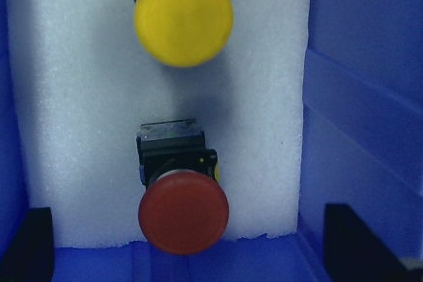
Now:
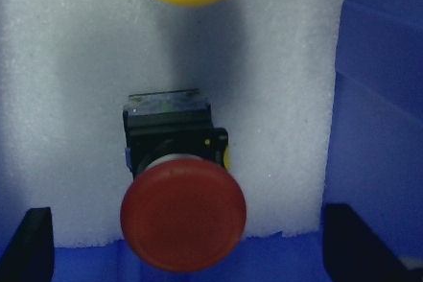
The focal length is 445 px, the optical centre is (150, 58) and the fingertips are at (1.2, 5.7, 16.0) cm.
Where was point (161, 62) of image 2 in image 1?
[165, 98]
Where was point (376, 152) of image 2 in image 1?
[335, 168]
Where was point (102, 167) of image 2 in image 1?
[119, 181]
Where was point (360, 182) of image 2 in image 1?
[324, 192]
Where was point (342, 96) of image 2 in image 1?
[309, 123]
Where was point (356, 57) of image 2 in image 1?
[317, 94]
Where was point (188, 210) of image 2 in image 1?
[187, 210]
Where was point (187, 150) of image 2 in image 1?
[186, 166]
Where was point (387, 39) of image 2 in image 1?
[337, 83]
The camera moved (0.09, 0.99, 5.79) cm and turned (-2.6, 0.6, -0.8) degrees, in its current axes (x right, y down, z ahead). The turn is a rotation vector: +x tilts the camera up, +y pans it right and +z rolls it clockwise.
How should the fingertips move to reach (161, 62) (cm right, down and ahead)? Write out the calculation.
In image 1: (165, 98)
Lens distortion: small
With the camera's turn undone = (165, 98) rotated by (2.6, -0.6, 0.8) degrees = (160, 78)
Disparity in y = 78 - 62 = 16 px
Pixels from centre = 78 - 58 = 20 px
Depth = (focal length · move down - pixels from centre · move ahead) / disparity = (445 · 0.99 - 20 · 5.79) / 16 = (440.55 - 115.8) / 16 = 324.75 / 16 = 20.3 cm
Right of the camera = (x - centre x) · depth / focal length = (161 - 150) · 20.3 / 445 = 0.5 cm
Down from the camera = (y - centre y) · depth / focal length = (62 - 58) · 20.3 / 445 = 0.2 cm
Offset = (right, down, depth) - fingertips = (0.5, 0.2, 20.3) - (1.2, 5.7, 16.0) = (-0.7, -5.5, 4.3) cm
Between the fingers? no
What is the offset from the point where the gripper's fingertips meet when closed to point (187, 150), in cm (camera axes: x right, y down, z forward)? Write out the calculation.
In image 1: (186, 166)
Lens distortion: small
With the camera's turn undone = (186, 166) rotated by (2.6, -0.6, 0.8) degrees = (180, 145)
Disparity in x = 180 - 187 = -7 px, too small to triangulate
Depth by eye ≈ 16.3 cm
Right of the camera = (x - centre x) · depth / focal length = (187 - 150) · 16.3 / 445 = 1.4 cm
Down from the camera = (y - centre y) · depth / focal length = (150 - 58) · 16.3 / 445 = 3.4 cm
Offset = (right, down, depth) - fingertips = (1.4, 3.4, 16.3) - (1.2, 5.7, 16.0) = (0.2, -2.3, 0.3) cm
Between the fingers? no
